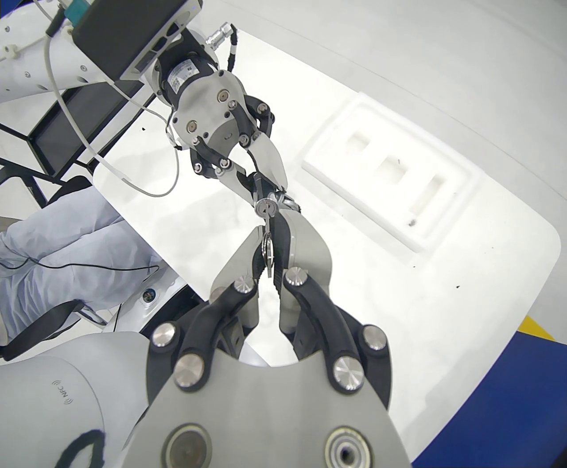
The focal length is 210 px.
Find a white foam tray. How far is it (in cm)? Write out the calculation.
Location: (412, 184)
Endpoints: (330, 123), (457, 217)
Size in pixels = sqrt((457 - 330)**2 + (217 - 123)**2) = 158 px
Actual size ~ 32.6 cm
Depth = focal length * actual size / size in pixels = 210 * 32.6 / 158 = 43.3 cm
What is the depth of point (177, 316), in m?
0.763
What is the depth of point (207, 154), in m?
0.189
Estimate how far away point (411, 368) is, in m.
0.390
